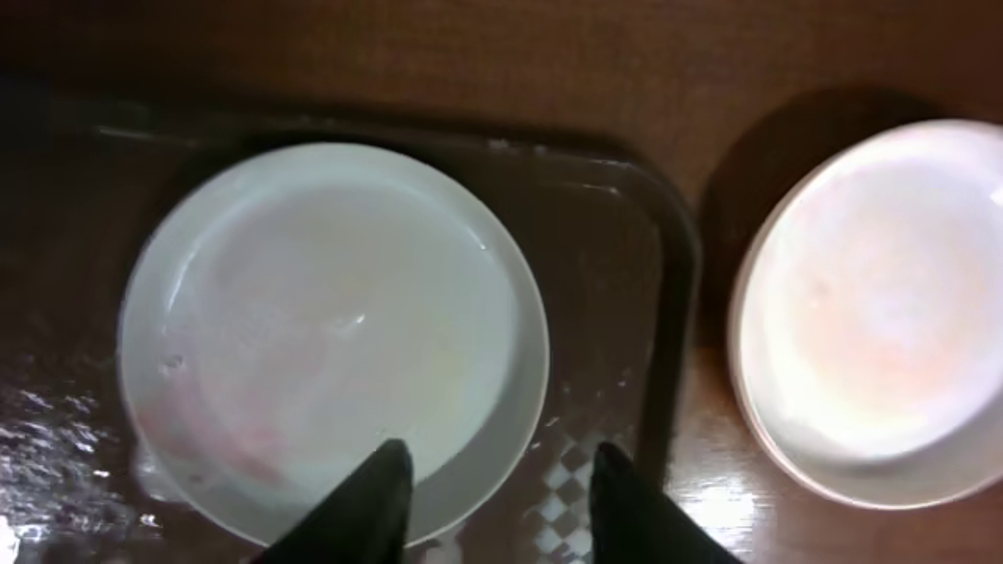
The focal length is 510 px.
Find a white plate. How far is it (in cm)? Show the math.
Location: (886, 298)
Opposite edges: (865, 140), (865, 506)
Size in the image = 506 - 140 = 366 px
Actual size ≈ 18.1 cm
Depth = focal length · actual size / size in the image = 510 · 18.1 / 366 = 25.2 cm
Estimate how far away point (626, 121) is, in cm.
25.3
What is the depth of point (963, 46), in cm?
26.5
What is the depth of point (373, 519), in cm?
7.1
